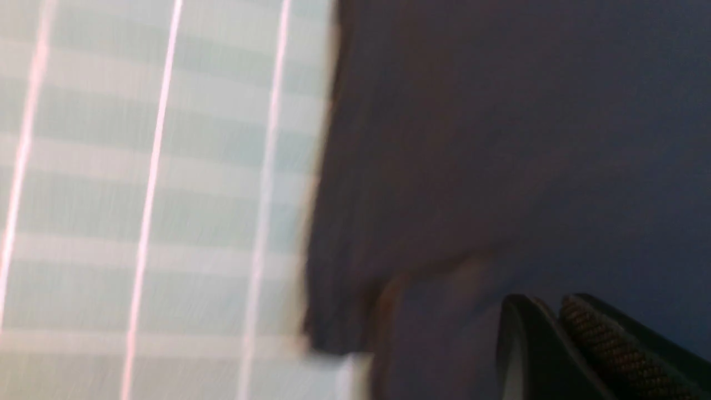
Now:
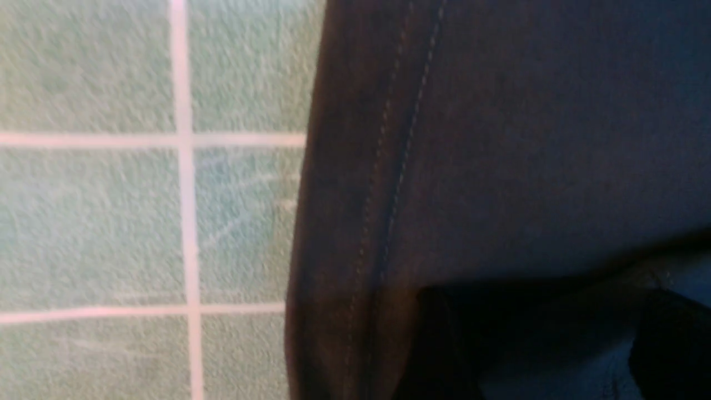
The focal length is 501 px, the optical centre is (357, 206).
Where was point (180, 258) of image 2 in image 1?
[259, 226]
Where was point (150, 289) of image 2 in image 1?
[242, 241]
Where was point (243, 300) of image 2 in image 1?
[283, 254]
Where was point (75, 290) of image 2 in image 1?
[210, 236]
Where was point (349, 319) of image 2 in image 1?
[333, 271]
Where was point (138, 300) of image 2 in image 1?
[236, 246]
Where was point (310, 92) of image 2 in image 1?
[323, 155]
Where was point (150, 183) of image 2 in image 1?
[254, 187]
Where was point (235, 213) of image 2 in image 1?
[286, 206]
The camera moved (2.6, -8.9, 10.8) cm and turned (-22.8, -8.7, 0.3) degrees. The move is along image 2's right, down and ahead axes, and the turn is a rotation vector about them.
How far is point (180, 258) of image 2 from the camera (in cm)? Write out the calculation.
Same point in image 1: (259, 226)
Lens distortion: small
Without the rotation = (259, 226) rotated by (22.8, 8.7, -0.3) degrees = (333, 20)
Shift in y = 20 − 258 = -238 px
Pixels from centre = 20 − 206 = -186 px
Depth = (focal length × move down − pixels from centre × move ahead) / shift = (501 × (-8.9) − (-186) × 10.8) / (-238) = (-4458.9 − (-2008.8)) / (-238) = -2450.1 / (-238) = 10.3 cm
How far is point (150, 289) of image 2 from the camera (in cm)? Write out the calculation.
Same point in image 1: (242, 241)
Lens distortion: small
Without the rotation = (242, 241) rotated by (22.8, 8.7, -0.3) degrees = (317, 37)
Shift in y = 37 − 289 = -252 px
Pixels from centre = 37 − 206 = -169 px
Depth = (focal length × move down − pixels from centre × move ahead) / shift = (501 × (-8.9) − (-169) × 10.8) / (-252) = (-4458.9 − (-1825.2)) / (-252) = -2633.7 / (-252) = 10.5 cm
